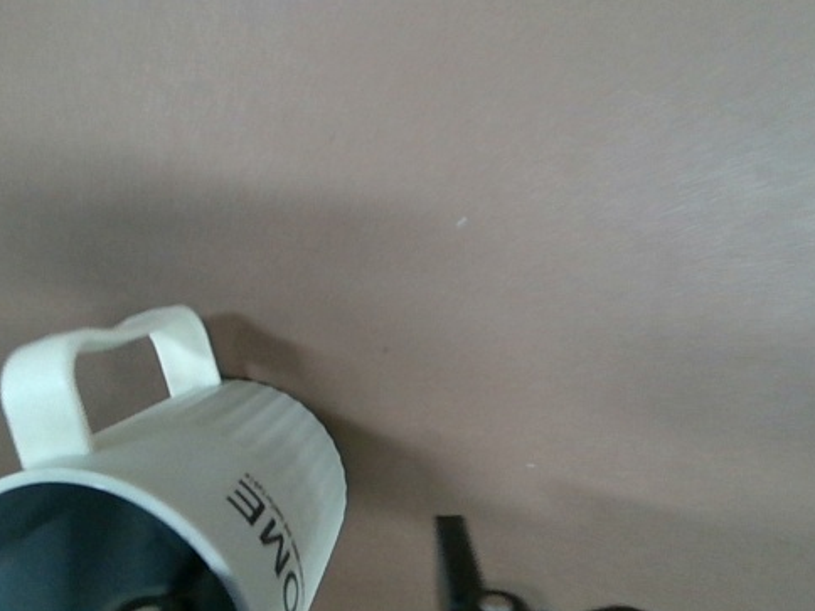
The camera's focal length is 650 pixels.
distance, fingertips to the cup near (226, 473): 3cm
